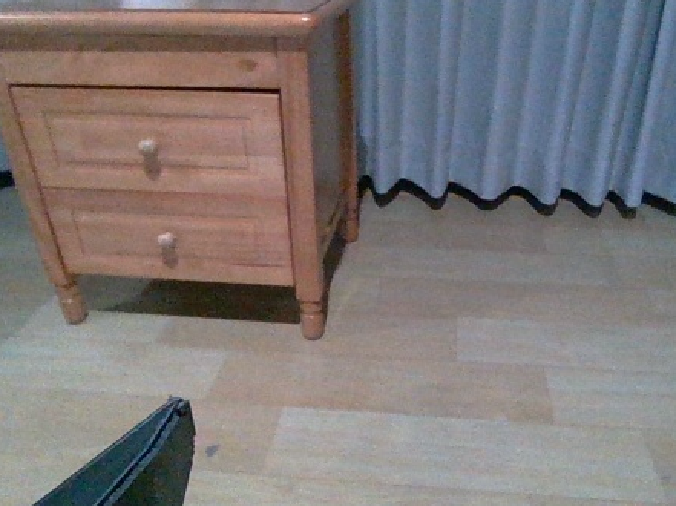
How far does the camera sit from the spot at (500, 121)? Answer in a sentence.
=> It's 113.2 centimeters away.
I want to know how far the spot at (641, 146) is from the camera. Tell me briefly.
=> Roughly 111.3 centimeters from the viewpoint.
Depth estimate for the spot at (462, 92), please. Tell me briefly.
=> Close to 113.5 centimeters.
Please report how much more distance separates the camera from the spot at (420, 253) than from the spot at (348, 381). Answer in a sentence.
=> That's about 31.8 centimeters.
Find the depth of the spot at (666, 301). Answer in a sentence.
=> That's 105.9 centimeters.
What depth does the camera see the spot at (534, 267) at? Answer in a sentence.
=> Its depth is about 117.0 centimeters.
